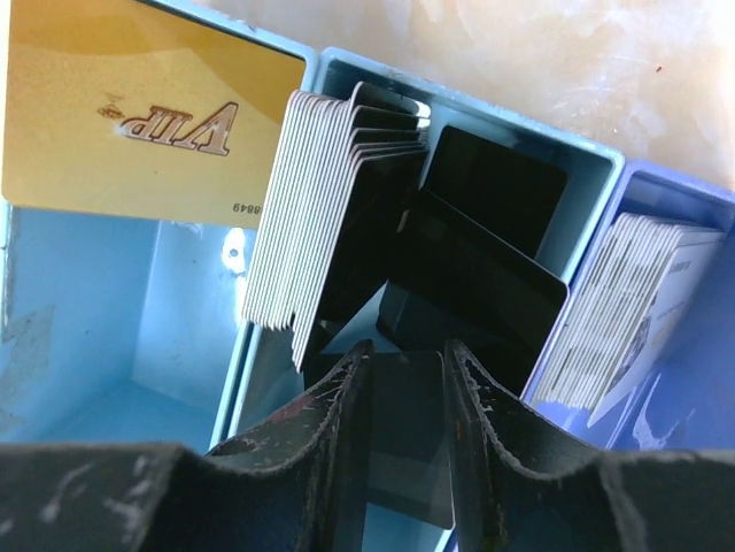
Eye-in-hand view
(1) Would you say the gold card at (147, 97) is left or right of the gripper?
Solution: I'd say left.
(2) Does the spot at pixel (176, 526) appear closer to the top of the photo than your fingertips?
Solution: No.
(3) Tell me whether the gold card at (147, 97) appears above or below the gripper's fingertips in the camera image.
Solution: In the camera image, the gold card at (147, 97) is above the gripper's fingertips.
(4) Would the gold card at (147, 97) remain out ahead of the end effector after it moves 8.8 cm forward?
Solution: no
